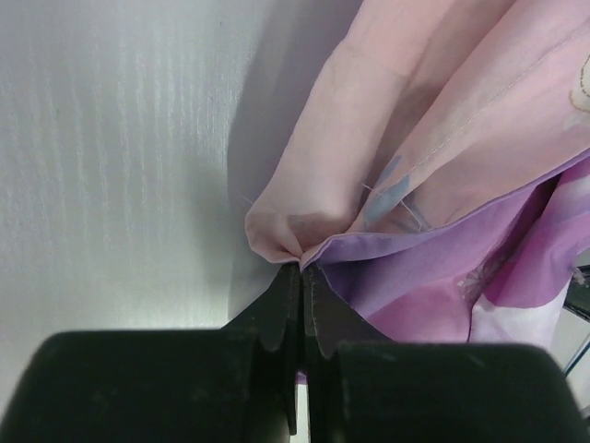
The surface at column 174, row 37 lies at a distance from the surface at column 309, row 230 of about 7 centimetres.
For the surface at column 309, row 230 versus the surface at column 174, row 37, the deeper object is the surface at column 309, row 230.
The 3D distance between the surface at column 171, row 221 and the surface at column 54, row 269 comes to 4 centimetres.
